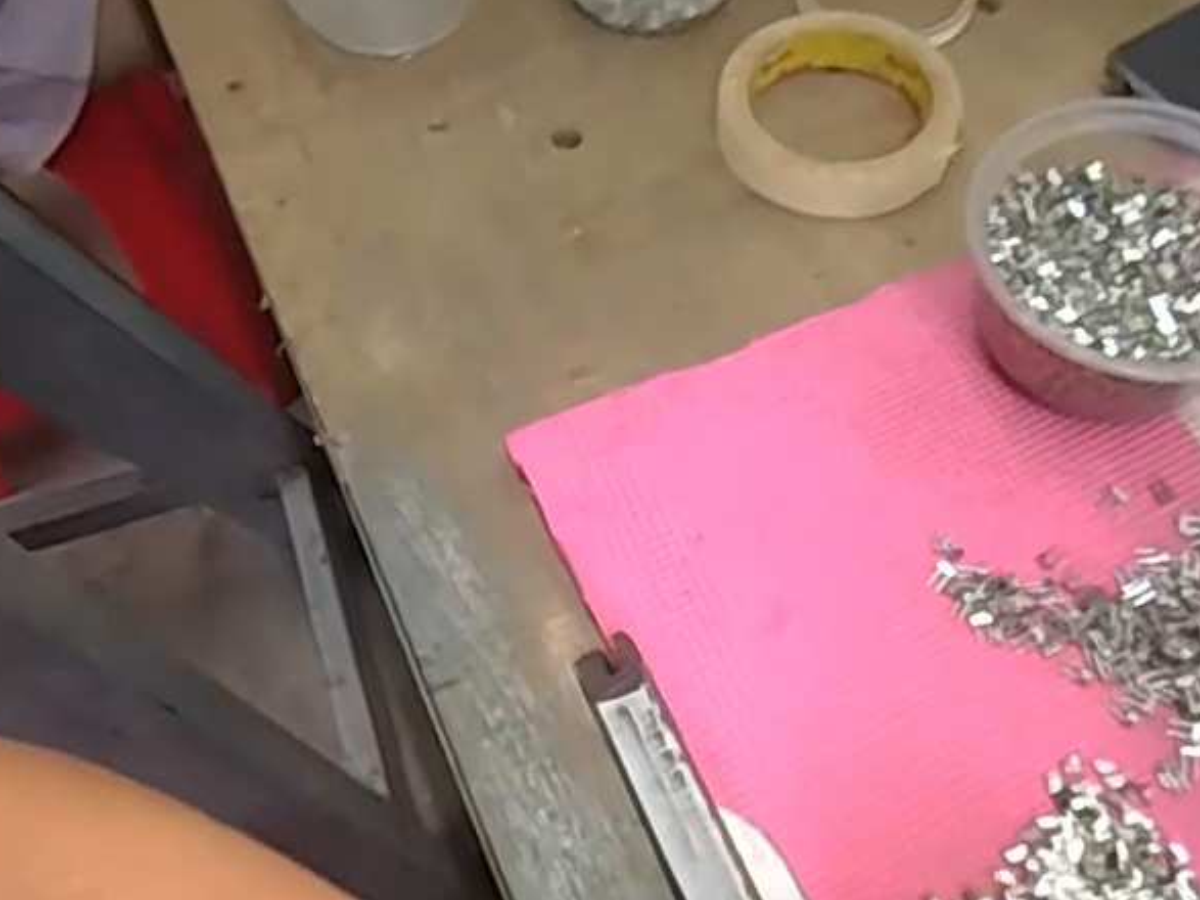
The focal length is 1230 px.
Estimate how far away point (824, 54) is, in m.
0.503
